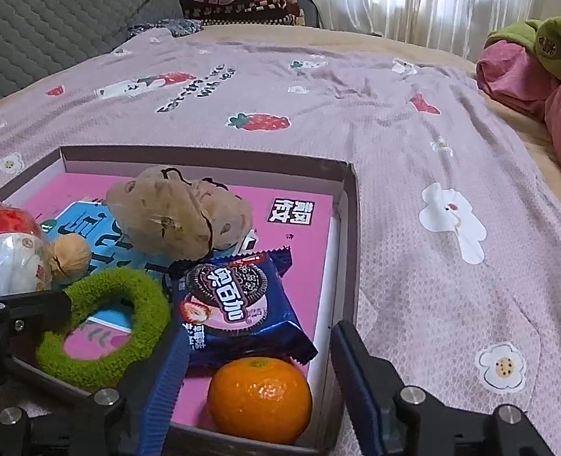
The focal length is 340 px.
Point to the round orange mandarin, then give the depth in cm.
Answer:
(260, 399), 10.7 cm

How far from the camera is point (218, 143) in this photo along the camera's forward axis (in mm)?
370

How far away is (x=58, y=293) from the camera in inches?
5.54

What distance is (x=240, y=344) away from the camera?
0.448 feet

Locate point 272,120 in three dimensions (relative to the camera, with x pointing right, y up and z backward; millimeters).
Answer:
(-10, 139, -428)

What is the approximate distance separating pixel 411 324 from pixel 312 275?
6.6cm

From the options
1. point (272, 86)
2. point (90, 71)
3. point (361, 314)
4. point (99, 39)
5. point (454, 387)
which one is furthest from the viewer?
point (99, 39)

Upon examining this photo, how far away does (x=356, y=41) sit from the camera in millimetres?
1155

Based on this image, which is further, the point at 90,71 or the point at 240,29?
the point at 240,29

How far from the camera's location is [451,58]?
115.3 cm

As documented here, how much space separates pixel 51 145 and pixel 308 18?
2.391 m

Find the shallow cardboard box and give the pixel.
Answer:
(347, 242)

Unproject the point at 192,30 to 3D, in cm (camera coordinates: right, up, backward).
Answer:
(-37.6, 87.5, -129.9)

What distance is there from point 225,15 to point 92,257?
185.3cm

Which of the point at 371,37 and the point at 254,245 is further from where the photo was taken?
the point at 371,37

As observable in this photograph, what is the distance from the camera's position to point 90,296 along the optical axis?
16.4 centimetres

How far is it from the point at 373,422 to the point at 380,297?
0.440 feet

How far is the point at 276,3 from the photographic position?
1.606 m

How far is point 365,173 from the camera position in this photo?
32.6 cm
